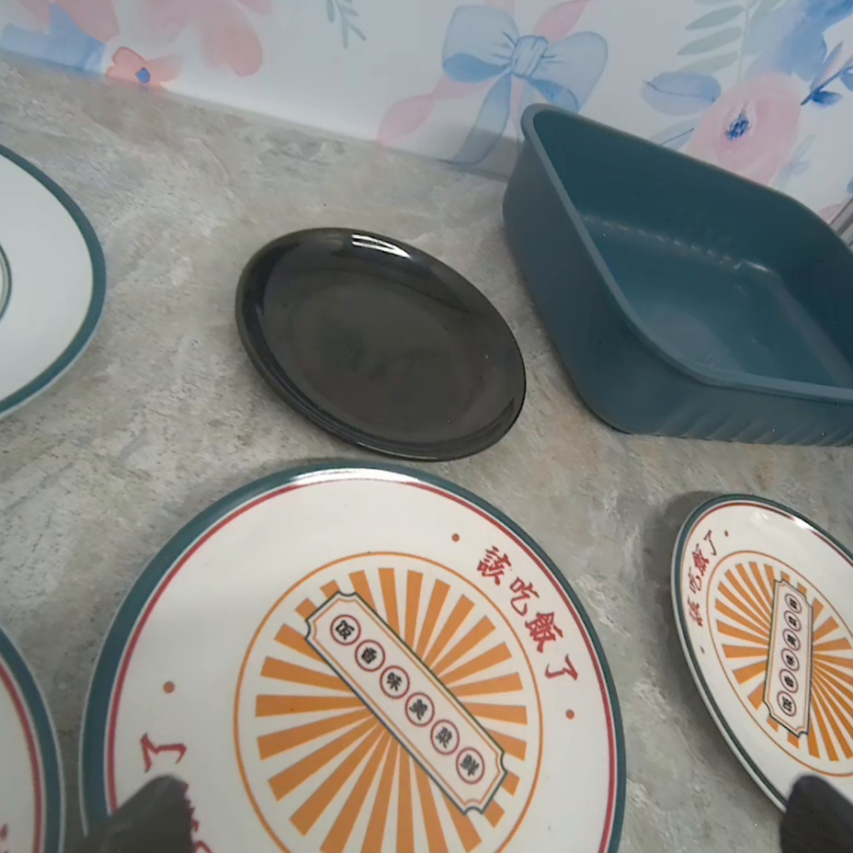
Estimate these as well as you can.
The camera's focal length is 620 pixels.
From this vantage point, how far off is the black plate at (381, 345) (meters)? Roughly 0.326 meters.
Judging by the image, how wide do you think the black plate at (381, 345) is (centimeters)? Roughly 14.6 centimeters.
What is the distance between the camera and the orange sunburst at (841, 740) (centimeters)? Roughly 30.8 centimeters.
